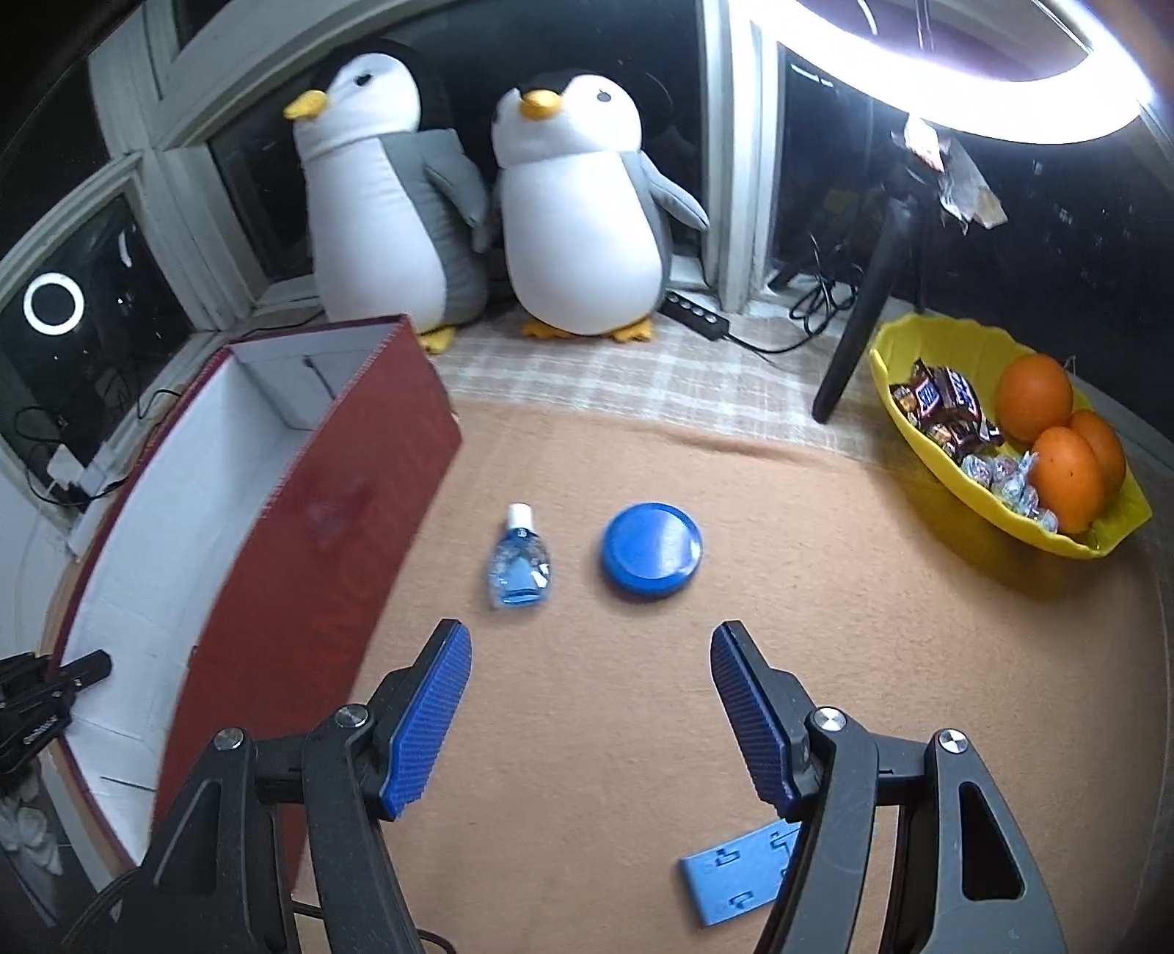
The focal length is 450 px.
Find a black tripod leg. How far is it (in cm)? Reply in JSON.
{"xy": [902, 216], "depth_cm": 18.0}
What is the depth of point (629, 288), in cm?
29.6
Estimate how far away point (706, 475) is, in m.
0.259
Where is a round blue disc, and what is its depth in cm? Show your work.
Position in the image: (650, 541)
Endpoints: (607, 527), (695, 571)
Size in pixels = √((695 − 607)² + (571 − 527)²) = 98 px
Real size ≈ 4.9 cm
Distance = focal length × real size ÷ size in pixels = 450 × 4.9 ÷ 98 = 22.5 cm
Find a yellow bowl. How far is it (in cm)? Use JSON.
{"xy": [939, 332], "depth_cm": 26.0}
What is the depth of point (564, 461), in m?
0.275
